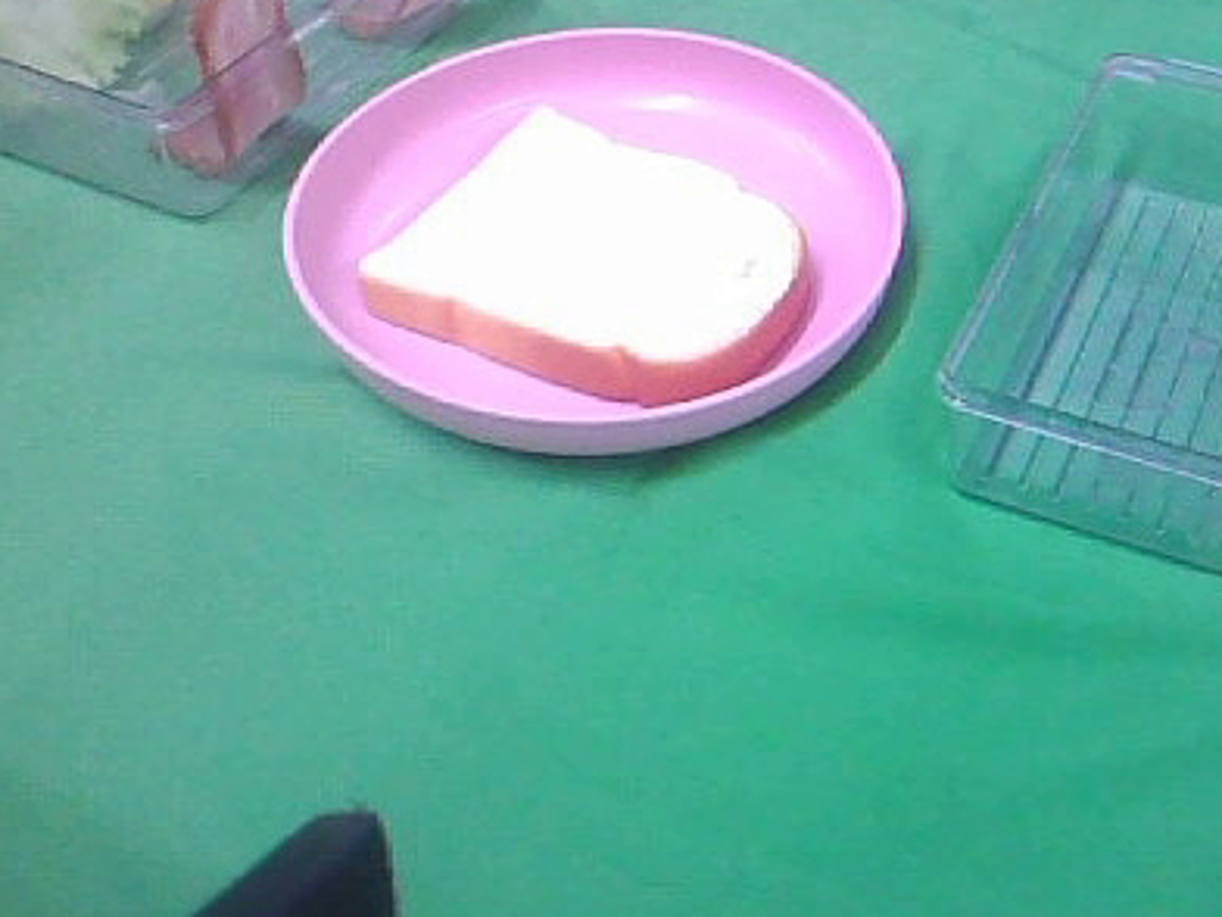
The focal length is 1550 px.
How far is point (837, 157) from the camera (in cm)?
56.1
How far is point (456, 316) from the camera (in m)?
0.502
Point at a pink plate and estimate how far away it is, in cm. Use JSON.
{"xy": [737, 107], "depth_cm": 58.8}
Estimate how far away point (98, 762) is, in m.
0.414
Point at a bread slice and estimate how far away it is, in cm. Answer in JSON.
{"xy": [612, 269], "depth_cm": 50.3}
